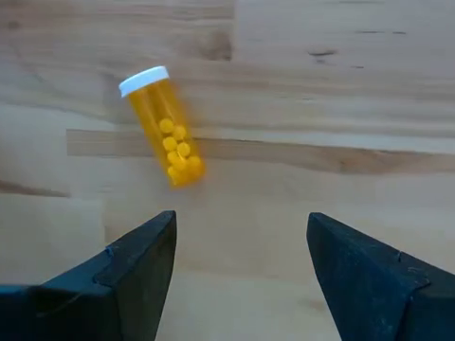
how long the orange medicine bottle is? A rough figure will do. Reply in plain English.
I'd put the orange medicine bottle at 0.07 m.
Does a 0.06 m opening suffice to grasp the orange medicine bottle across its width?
Yes.
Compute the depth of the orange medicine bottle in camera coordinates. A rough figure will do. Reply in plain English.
The camera is 0.16 m from the orange medicine bottle.
